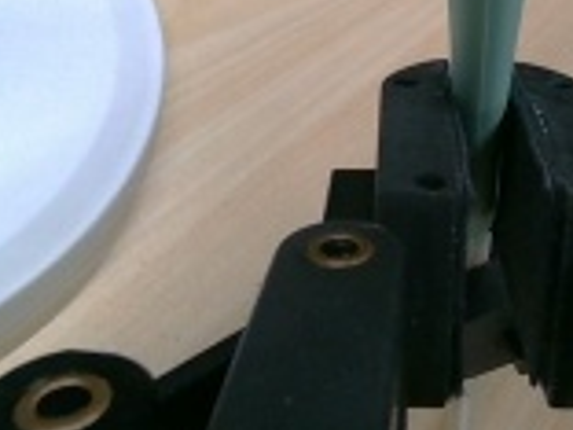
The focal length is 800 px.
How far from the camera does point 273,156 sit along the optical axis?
9.54 inches

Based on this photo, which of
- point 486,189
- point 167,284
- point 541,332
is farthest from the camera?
point 167,284

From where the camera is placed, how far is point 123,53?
0.780 ft

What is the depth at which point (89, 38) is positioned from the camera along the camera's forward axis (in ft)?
0.782

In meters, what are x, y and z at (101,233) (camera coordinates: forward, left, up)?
(0.208, 0.044, -0.004)

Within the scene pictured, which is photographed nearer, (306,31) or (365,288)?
(365,288)

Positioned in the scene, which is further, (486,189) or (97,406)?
(486,189)

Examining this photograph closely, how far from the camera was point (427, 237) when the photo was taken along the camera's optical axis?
0.084 meters

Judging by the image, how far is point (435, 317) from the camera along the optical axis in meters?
0.084

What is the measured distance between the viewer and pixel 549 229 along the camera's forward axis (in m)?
0.081

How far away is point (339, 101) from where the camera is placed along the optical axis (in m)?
0.262

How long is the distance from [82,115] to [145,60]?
1.03 inches

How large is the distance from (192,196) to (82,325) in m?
0.046

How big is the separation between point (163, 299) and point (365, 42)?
0.406 feet

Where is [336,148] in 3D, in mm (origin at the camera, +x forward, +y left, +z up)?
(249, -16, 21)

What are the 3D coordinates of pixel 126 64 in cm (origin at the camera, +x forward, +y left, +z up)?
(23.5, 4.5, 4.3)

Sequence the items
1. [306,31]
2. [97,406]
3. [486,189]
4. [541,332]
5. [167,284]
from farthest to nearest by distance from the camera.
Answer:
1. [306,31]
2. [167,284]
3. [486,189]
4. [541,332]
5. [97,406]

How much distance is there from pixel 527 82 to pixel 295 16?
7.33 inches

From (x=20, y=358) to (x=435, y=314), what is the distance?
13.3 centimetres

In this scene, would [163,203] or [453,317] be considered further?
[163,203]

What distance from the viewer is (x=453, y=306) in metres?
0.085

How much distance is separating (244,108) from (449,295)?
17.4 centimetres

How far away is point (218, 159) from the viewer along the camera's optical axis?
0.237 m
